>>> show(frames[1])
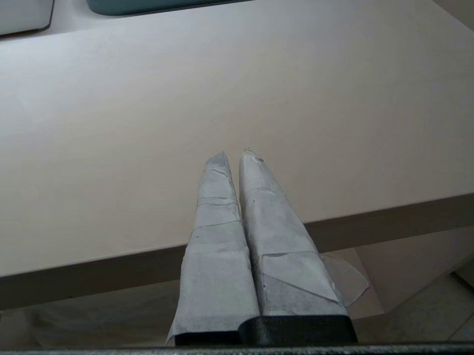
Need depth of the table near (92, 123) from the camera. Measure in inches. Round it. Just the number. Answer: 11
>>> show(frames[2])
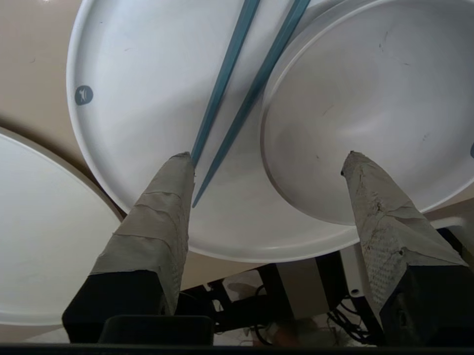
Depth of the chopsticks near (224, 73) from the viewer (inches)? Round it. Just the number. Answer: 8
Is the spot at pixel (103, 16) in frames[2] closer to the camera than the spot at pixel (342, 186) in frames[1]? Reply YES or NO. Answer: YES
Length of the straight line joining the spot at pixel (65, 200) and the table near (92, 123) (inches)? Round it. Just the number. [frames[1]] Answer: 3
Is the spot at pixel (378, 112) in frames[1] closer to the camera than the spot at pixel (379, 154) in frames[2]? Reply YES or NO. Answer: NO
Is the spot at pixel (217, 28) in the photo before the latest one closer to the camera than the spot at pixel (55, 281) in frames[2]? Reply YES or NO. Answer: NO
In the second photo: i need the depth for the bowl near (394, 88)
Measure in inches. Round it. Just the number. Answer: 7
